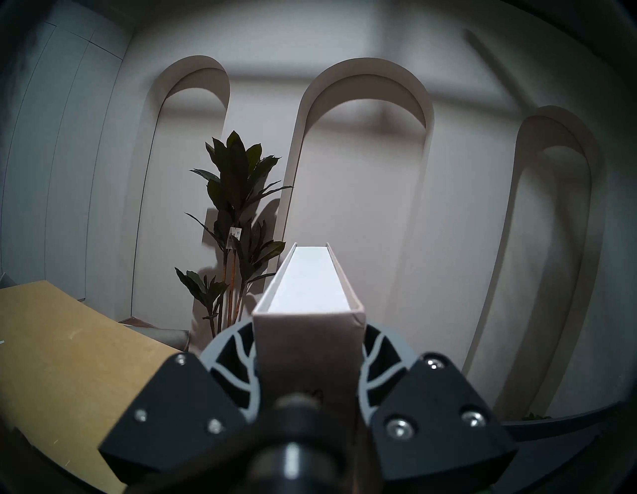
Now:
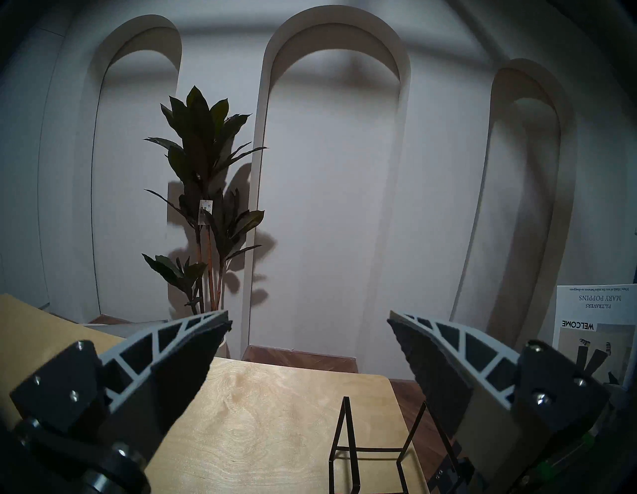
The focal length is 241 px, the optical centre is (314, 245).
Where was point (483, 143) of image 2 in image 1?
[506, 191]
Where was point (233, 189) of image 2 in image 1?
[261, 220]
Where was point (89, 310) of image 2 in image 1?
[122, 311]
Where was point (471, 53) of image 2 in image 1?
[497, 102]
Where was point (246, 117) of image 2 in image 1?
[277, 159]
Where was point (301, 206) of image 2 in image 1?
[323, 241]
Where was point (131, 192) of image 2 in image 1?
[176, 212]
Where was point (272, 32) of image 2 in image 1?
[309, 82]
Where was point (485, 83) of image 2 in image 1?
[511, 131]
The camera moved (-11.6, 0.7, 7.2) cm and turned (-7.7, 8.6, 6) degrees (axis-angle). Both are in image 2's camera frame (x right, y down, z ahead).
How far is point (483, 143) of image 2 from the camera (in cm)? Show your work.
Same point in image 1: (506, 191)
Lens distortion: too large to triangulate
Depth ~ 124.1 cm
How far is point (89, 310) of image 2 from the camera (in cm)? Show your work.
Same point in image 1: (122, 311)
Lens distortion: too large to triangulate
Depth ~ 162.8 cm
